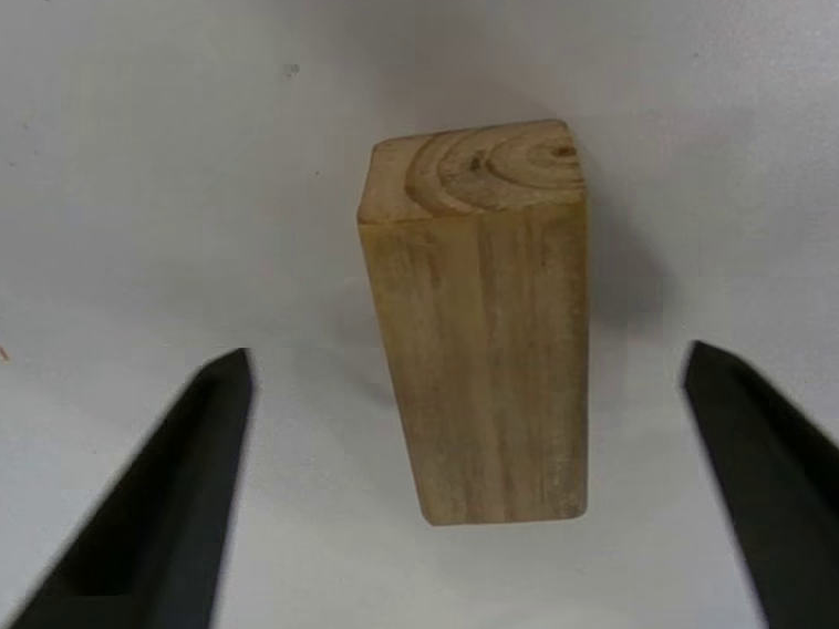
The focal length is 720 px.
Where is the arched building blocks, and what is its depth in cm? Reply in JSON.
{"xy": [483, 325], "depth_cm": 10.0}
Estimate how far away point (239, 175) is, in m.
0.117
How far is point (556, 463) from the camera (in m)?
0.116
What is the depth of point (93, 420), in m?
0.153
